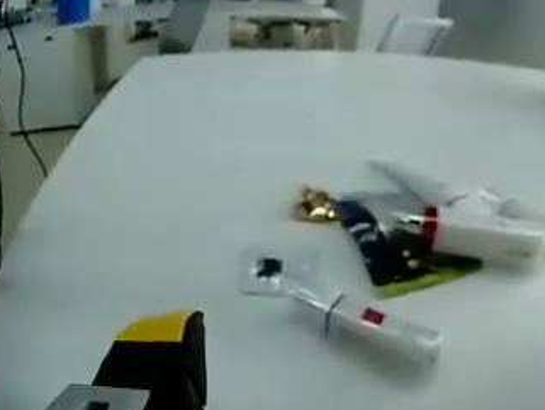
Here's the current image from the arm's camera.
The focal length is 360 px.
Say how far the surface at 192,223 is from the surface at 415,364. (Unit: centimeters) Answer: 25.7 cm
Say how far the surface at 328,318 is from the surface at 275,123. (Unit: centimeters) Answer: 40.6 cm
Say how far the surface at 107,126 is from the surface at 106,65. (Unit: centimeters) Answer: 249.8 cm
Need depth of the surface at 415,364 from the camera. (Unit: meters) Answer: 0.234 m
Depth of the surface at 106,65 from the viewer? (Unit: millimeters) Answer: 2612 mm
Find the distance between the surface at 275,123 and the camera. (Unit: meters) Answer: 0.596 m
